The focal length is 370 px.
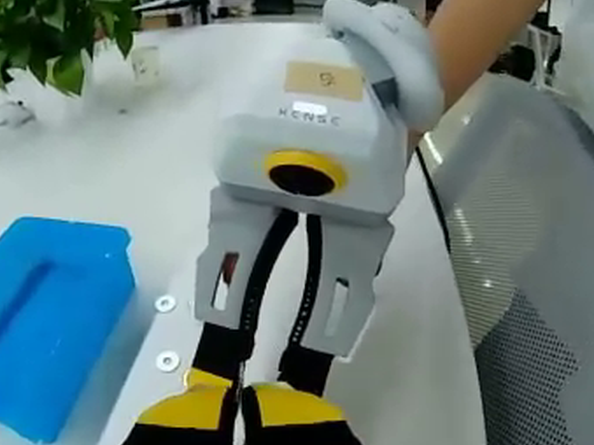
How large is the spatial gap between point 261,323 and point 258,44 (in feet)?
3.415

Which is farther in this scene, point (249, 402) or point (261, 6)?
point (261, 6)

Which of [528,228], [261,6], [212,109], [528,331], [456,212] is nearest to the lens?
[528,331]

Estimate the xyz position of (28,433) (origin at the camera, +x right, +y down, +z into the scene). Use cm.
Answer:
(-14.5, 12.3, 14.1)

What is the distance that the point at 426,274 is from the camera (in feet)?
1.002

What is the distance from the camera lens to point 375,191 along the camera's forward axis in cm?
12.9

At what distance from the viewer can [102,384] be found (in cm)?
20.3

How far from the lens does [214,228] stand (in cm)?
16.6

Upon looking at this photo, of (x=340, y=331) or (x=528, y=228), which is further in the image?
(x=528, y=228)

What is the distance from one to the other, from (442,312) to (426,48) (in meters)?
0.214

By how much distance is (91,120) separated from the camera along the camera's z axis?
57.4 centimetres

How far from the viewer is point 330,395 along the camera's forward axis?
0.707 feet

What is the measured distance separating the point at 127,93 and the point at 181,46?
550mm

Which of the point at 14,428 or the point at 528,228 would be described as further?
the point at 528,228

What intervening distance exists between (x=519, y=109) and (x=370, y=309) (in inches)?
11.42

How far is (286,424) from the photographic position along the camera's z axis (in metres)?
0.082

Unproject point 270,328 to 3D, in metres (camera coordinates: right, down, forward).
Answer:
(-0.017, 0.076, 0.256)

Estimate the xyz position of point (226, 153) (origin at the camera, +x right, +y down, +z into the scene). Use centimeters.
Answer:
(-2.3, -2.3, 11.9)

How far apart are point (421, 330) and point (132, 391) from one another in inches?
8.16

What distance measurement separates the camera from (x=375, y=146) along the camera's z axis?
110 millimetres

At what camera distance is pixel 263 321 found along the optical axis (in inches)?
10.25

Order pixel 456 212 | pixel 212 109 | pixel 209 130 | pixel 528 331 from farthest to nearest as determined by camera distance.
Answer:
pixel 212 109 → pixel 209 130 → pixel 456 212 → pixel 528 331

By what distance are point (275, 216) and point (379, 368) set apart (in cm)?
13.8
